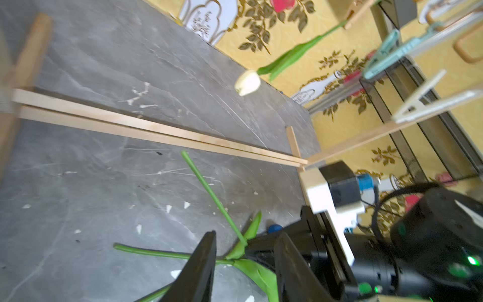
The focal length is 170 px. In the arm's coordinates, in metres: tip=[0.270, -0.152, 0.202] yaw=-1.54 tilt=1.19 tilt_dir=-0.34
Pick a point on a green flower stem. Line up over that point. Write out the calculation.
Green flower stem: at (119, 247)
Going straight down, the gripper lands at: (142, 254)
Error right in the picture ≈ -0.027 m
Error up in the picture ≈ 0.007 m
Picture right, in the arm's axes = (cos(yaw), sin(yaw)) = (cos(-1.54), sin(-1.54)) = (0.031, -1.000)
Picture up, in the arm's axes = (-sin(yaw), cos(yaw)) = (1.000, 0.031)
Move = error right × picture right + error up × picture up = -0.027 × (0.031, -1.000) + 0.007 × (1.000, 0.031) = (0.006, 0.027) m
Target = tip + move = (0.270, -0.152) + (0.006, 0.027) = (0.276, -0.125) m
Length of the move = √(0.006² + 0.027²) = 0.028 m
Already lined up (within 0.02 m)? 0.028 ≥ 0.02, so no
